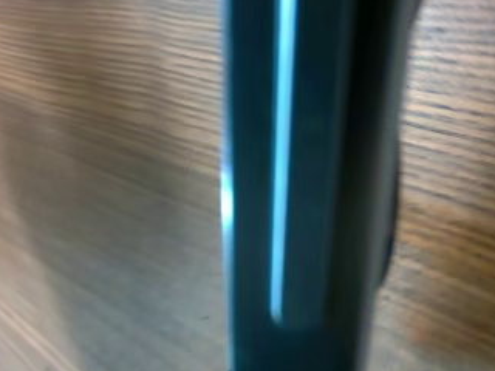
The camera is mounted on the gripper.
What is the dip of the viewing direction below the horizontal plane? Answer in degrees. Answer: 47
